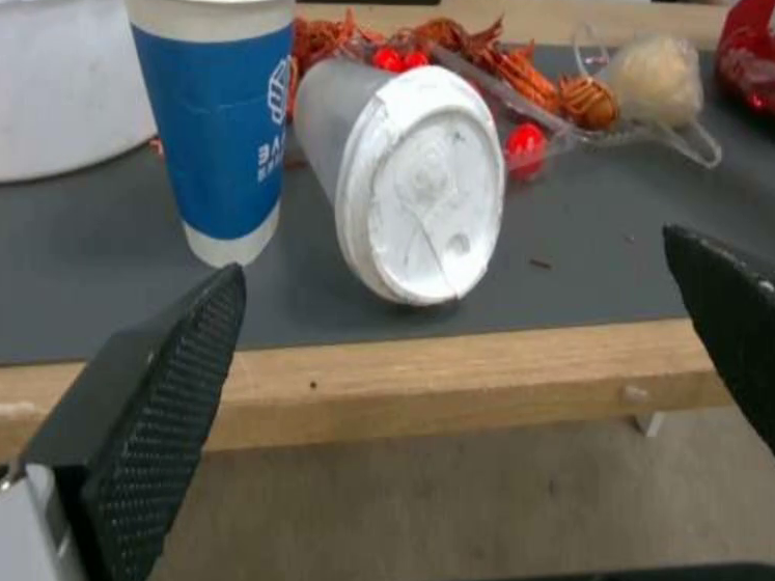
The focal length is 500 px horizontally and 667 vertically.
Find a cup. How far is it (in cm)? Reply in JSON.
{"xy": [400, 148], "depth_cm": 20.8}
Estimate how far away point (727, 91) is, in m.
0.508
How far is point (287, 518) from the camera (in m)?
1.008
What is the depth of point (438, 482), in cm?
108.6
